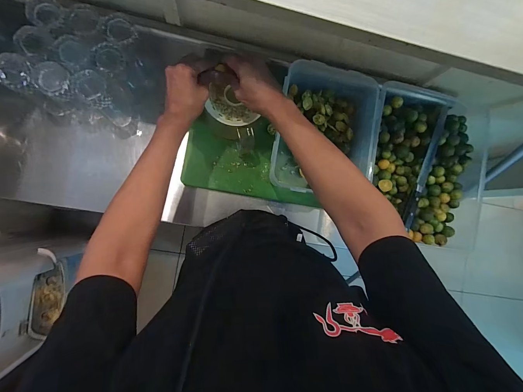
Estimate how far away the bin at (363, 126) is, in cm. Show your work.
Edges: (310, 61), (310, 192)
Physical size ≈ 31.0 cm
Size in pixels = 192 - 61 = 131 px
Focal length ≈ 250 px
Depth = focal length × physical size / size in pixels = 250 × 31.0 / 131 = 59.2 cm
